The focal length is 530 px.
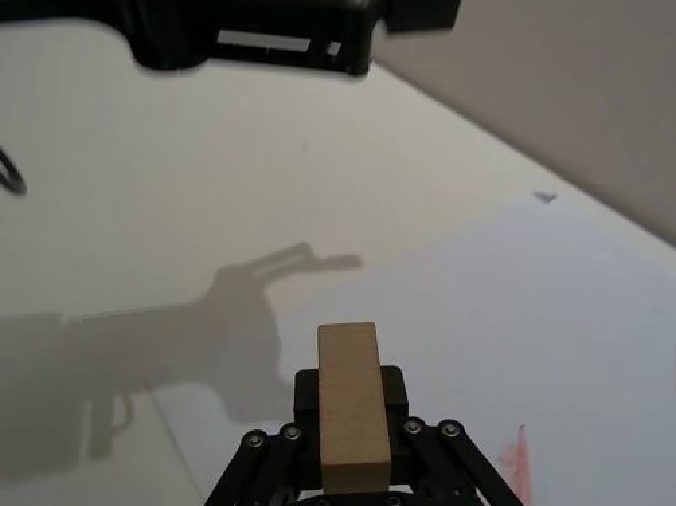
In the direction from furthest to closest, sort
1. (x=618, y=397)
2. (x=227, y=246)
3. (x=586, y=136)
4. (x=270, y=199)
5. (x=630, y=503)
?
1. (x=586, y=136)
2. (x=270, y=199)
3. (x=227, y=246)
4. (x=618, y=397)
5. (x=630, y=503)

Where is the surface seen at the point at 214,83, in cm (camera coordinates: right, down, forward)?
(-10.1, -13.8, 42.8)

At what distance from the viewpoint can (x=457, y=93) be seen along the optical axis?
44.8 centimetres

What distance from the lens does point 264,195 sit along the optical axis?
0.343 meters

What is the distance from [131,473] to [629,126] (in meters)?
0.361

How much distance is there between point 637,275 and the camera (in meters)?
0.328

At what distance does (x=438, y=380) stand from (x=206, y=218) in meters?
0.168

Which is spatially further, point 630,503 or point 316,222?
point 316,222

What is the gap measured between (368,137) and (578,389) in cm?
22.7

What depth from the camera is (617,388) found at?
270 mm

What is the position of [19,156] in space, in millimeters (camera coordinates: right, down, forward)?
(-216, -66, 355)

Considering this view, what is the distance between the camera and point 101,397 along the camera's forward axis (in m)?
0.245

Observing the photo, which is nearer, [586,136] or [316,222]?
[316,222]

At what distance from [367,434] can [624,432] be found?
0.578ft

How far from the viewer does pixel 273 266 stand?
0.303 meters

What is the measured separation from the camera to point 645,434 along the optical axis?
0.833 ft

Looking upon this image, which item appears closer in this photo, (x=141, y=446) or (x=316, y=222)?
(x=141, y=446)

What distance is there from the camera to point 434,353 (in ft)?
0.897

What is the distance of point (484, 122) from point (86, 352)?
1.123 ft

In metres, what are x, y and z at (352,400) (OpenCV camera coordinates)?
(0.004, 0.041, 0.148)

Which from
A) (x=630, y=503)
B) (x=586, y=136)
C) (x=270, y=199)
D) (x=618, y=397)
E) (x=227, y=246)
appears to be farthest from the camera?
(x=586, y=136)

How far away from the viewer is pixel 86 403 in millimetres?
243

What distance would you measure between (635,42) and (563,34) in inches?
1.92
